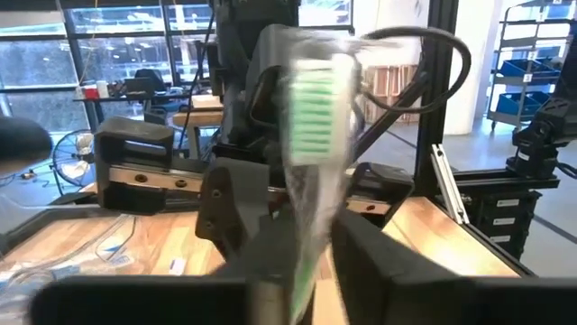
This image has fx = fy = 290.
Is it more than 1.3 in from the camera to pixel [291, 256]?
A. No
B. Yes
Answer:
B
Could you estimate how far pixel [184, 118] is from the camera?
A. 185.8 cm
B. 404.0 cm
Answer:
A
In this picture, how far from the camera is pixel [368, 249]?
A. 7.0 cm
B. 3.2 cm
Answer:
A
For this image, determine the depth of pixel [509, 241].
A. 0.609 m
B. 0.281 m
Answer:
A
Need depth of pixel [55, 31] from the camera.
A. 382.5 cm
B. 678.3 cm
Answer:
A
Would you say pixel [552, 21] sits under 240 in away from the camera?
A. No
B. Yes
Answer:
B
